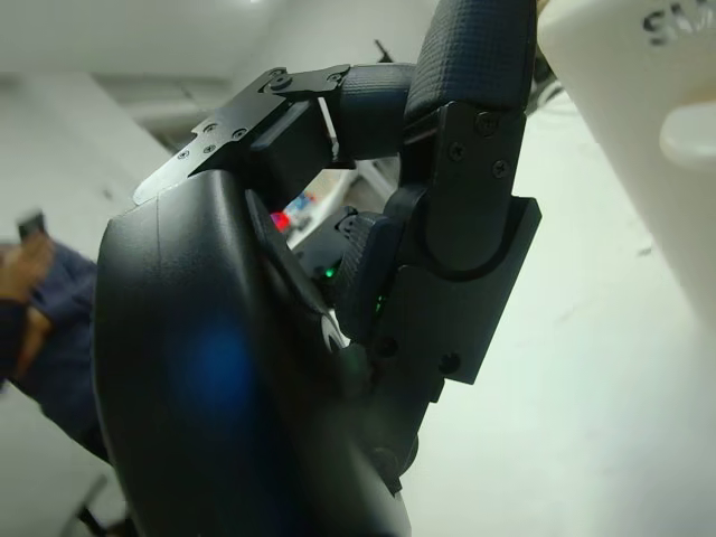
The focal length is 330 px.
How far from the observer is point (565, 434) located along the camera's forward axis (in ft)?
0.572

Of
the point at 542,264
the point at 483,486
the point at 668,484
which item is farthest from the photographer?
the point at 542,264

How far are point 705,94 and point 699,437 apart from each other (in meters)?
0.139

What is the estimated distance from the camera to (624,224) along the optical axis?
247mm

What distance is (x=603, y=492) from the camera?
14.4 centimetres

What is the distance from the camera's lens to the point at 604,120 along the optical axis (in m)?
0.106

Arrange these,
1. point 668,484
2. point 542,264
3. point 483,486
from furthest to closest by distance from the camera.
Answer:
point 542,264
point 483,486
point 668,484

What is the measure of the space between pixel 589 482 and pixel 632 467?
20 mm

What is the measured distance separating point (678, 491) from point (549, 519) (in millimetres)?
55

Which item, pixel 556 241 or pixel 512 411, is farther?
pixel 556 241

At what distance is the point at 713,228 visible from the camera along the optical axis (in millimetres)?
101

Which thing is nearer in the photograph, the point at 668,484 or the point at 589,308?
the point at 668,484

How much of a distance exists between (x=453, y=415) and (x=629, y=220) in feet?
0.639

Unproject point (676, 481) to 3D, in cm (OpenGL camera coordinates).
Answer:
(13.1, -8.9, -12.7)

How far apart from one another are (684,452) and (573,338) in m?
0.086

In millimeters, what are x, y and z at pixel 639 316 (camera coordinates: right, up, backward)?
(167, -33, -190)

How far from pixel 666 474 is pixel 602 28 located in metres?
0.169

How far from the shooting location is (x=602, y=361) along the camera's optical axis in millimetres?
187

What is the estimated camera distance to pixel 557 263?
0.891ft

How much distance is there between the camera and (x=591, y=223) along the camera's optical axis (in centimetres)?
27.6

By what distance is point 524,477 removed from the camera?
0.571ft

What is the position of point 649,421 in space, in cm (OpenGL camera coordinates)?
(13.8, -7.4, -15.0)
